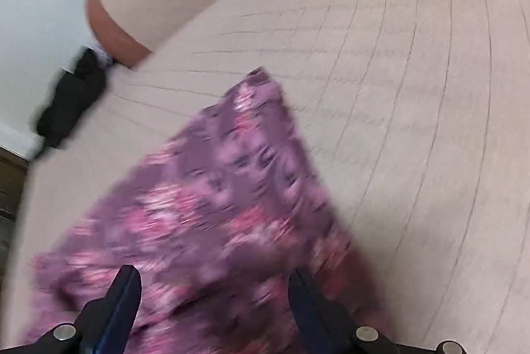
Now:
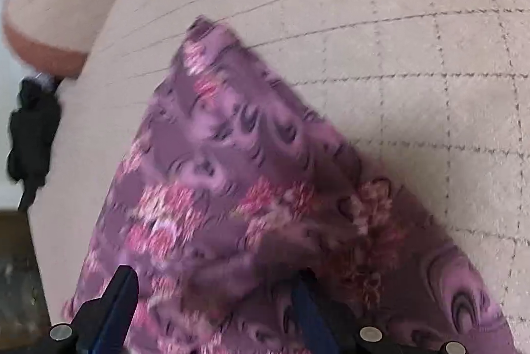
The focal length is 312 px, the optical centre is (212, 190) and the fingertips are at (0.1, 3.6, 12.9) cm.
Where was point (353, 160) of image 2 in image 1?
[327, 218]
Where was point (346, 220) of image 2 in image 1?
[308, 256]
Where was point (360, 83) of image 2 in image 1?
[358, 166]
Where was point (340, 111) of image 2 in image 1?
[335, 180]
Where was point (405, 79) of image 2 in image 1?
[391, 174]
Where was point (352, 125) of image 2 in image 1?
[340, 194]
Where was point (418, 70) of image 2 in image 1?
[404, 171]
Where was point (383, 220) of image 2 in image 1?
[335, 265]
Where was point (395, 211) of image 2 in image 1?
[346, 263]
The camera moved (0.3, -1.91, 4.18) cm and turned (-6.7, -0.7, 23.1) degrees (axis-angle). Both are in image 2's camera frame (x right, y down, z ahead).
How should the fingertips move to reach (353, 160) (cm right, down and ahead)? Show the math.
In image 1: (327, 218)
Lens distortion: significant, but it mostly cancels in the depth
Without the rotation = (327, 218) rotated by (6.7, 0.7, -23.1) degrees = (326, 134)
Shift in x = 326 - 353 = -27 px
Pixels from centre = 326 - 212 = 114 px
Depth = (focal length · move right - pixels from centre · move ahead) / shift = (312 · 0.3 - 114 · 4.18) / (-27) = (93.6 - 476.52) / (-27) = -382.92 / (-27) = 14.2 cm
Right of the camera ≈ 6.9 cm
Down from the camera ≈ -1.5 cm
From the fingertips = (right, down, depth) - fingertips = (6.9, -1.5, 14.2) - (0.1, 3.6, 12.9) = (6.8, -5.1, 1.3) cm
Between the fingers? no
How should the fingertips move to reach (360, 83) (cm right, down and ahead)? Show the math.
In image 1: (358, 166)
Lens distortion: too large to triangulate
Depth by eye ≈ 14.9 cm
Right of the camera ≈ 8.1 cm
Down from the camera ≈ -5.8 cm
From the fingertips = (right, down, depth) - fingertips = (8.1, -5.8, 14.9) - (0.1, 3.6, 12.9) = (8.0, -9.4, 2.0) cm
Between the fingers? no
